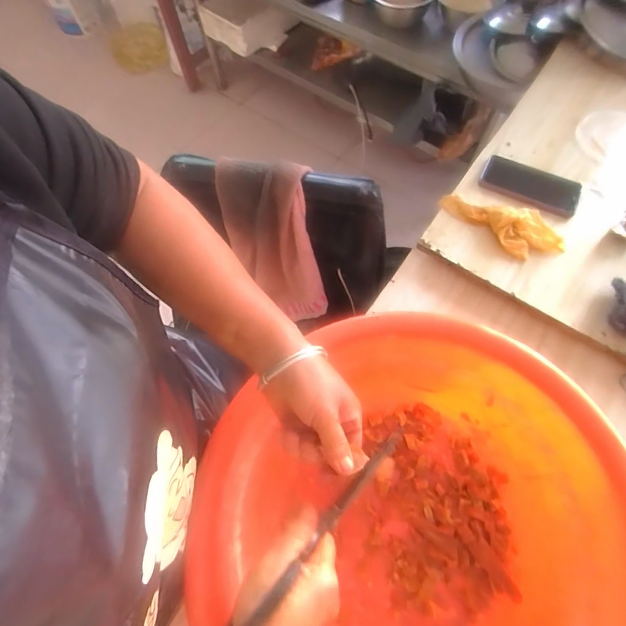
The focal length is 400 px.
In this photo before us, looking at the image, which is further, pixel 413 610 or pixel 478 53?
pixel 478 53

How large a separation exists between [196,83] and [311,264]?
1807 mm

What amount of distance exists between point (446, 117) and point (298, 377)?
1.226 metres

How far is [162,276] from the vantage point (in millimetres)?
338

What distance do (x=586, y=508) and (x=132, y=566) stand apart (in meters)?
0.445

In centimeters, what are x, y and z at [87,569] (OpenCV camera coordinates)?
(-9.1, 10.4, 16.0)

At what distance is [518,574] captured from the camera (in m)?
0.469

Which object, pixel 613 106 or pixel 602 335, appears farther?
pixel 613 106

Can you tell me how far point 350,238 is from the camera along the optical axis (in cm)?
73.8

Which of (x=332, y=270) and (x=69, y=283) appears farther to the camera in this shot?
(x=332, y=270)

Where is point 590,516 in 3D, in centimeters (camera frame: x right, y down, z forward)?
(28.9, 21.1, 41.4)

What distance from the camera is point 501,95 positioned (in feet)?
3.390

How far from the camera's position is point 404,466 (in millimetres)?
528

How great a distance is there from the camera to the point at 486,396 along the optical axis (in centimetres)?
49.2

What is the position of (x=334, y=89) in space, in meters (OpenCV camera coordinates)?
(0.089, -0.924, 1.636)

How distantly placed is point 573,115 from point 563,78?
0.105m

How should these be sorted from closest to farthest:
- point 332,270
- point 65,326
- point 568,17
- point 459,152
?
point 65,326 < point 332,270 < point 568,17 < point 459,152

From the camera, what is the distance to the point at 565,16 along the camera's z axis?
0.913 meters

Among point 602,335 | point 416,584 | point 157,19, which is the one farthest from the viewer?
point 157,19

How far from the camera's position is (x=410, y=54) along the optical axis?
3.886ft

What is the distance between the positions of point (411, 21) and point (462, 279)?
3.326 feet

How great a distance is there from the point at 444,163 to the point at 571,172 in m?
1.201

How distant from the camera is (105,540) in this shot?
0.172m
